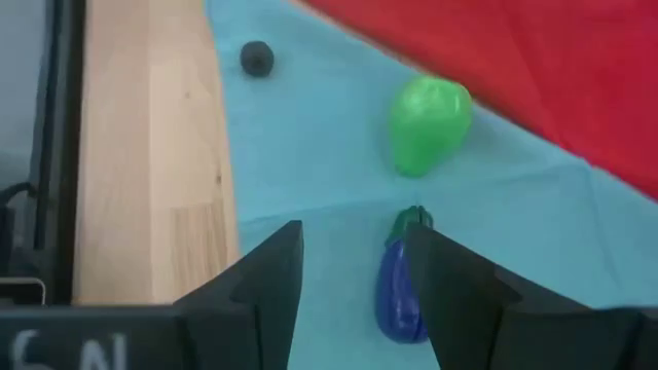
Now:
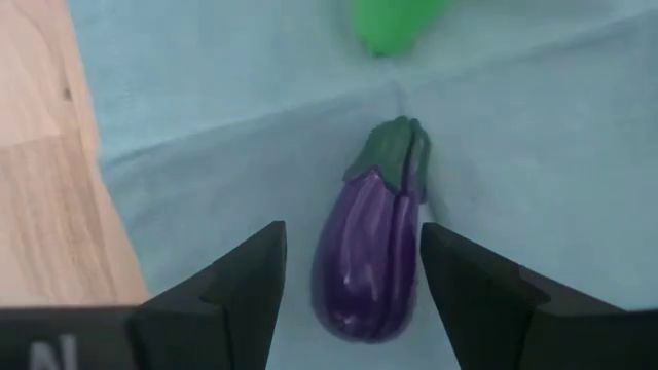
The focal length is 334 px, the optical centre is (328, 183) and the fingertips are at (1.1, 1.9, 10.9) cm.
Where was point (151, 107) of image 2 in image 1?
[268, 192]
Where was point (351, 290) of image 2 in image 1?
[401, 314]
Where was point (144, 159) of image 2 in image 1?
[263, 224]
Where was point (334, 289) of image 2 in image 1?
[391, 314]
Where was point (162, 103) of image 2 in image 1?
[276, 190]
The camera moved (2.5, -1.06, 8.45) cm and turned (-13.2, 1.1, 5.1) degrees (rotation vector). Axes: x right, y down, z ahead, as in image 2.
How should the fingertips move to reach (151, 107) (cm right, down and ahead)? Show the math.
Same point in image 1: (268, 192)
Lens distortion: small
Corrected for the turn = (268, 192) rotated by (13.2, -1.1, -5.1) degrees = (258, 120)
Disparity in x = 258 - 151 = 107 px
Pixels from centre = 258 - 328 = -70 px
Depth = (focal length * move right - pixels from centre * move ahead) / disparity = (334 * 2.5 - (-70) * 8.45) / 107 = (835 - (-591.5)) / 107 = 1426.5 / 107 = 13.3 cm
Right of the camera = (x - centre x) * depth / focal length = (151 - 328) * 13.3 / 334 = -7.0 cm
Down from the camera = (y - centre y) * depth / focal length = (107 - 183) * 13.3 / 334 = -3.0 cm
Offset = (right, down, depth) - fingertips = (-7.0, -3.0, 13.3) - (1.1, 1.9, 10.9) = (-8.1, -4.9, 2.4) cm
Between the fingers? no
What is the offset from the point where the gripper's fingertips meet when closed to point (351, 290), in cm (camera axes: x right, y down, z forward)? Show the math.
Same point in image 1: (401, 314)
Lens distortion: small
Corrected for the turn = (401, 314) rotated by (13.2, -1.1, -5.1) degrees = (398, 225)
Disparity in y = 225 - 290 = -65 px
Pixels from centre = 225 - 183 = 42 px
Depth = (focal length * move down - pixels from centre * move ahead) / disparity = (334 * (-1.06) - 42 * 8.45) / (-65) = (-354.04 - 354.9) / (-65) = -708.94 / (-65) = 10.9 cm
Right of the camera = (x - centre x) * depth / focal length = (351 - 328) * 10.9 / 334 = 0.8 cm
Down from the camera = (y - centre y) * depth / focal length = (290 - 183) * 10.9 / 334 = 3.5 cm
Offset = (right, down, depth) - fingertips = (0.8, 3.5, 10.9) - (1.1, 1.9, 10.9) = (-0.3, 1.6, 0.0) cm
Between the fingers? maybe
